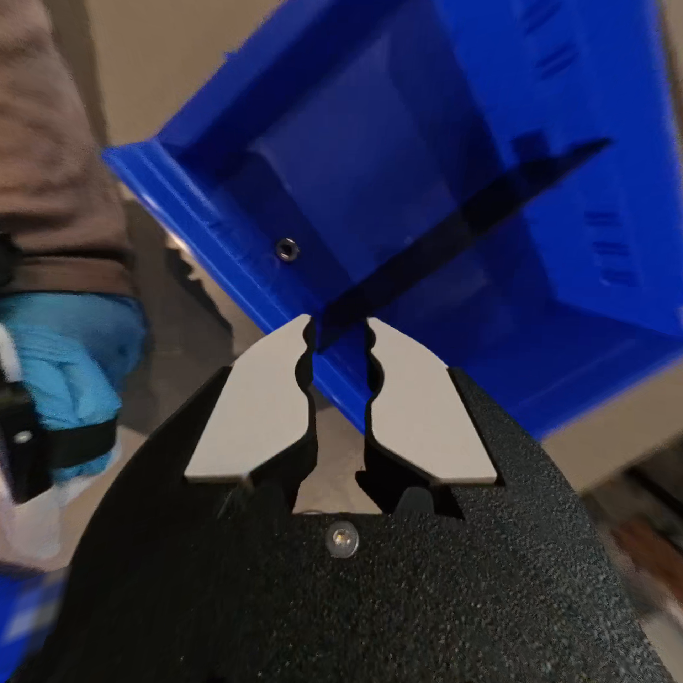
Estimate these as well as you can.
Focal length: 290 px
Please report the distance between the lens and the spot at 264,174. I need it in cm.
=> 21 cm
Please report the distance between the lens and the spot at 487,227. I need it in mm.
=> 164 mm
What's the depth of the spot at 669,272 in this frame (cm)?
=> 17 cm
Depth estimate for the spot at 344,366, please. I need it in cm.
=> 22 cm
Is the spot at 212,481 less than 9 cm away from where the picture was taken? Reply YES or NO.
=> YES
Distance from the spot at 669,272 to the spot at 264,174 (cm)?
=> 27 cm
